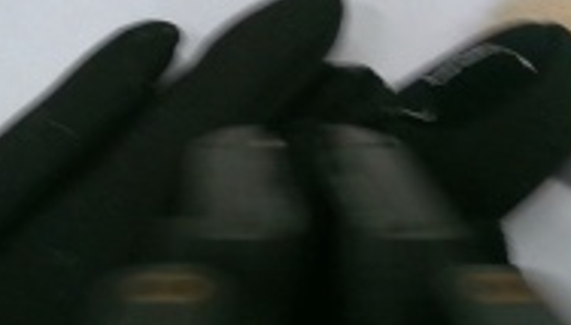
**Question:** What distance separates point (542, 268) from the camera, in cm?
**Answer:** 12.5 centimetres

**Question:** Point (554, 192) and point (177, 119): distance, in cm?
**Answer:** 7.4 centimetres

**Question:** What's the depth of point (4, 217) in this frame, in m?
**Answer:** 0.104 metres

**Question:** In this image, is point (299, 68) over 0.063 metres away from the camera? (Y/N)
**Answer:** Y

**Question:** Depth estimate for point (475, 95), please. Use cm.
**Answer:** 10.1 centimetres

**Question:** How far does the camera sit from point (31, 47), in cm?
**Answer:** 16.0 centimetres

